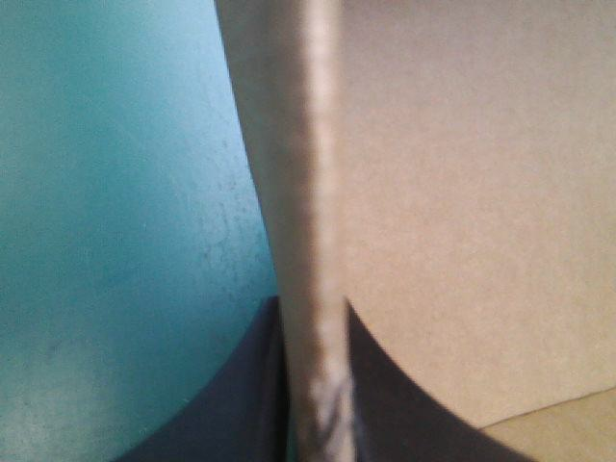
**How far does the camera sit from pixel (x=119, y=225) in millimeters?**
328 millimeters.

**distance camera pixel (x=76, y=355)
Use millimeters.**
310 millimeters.

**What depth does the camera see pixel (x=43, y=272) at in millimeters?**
317 millimeters.

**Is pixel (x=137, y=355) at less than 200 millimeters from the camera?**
Nope.

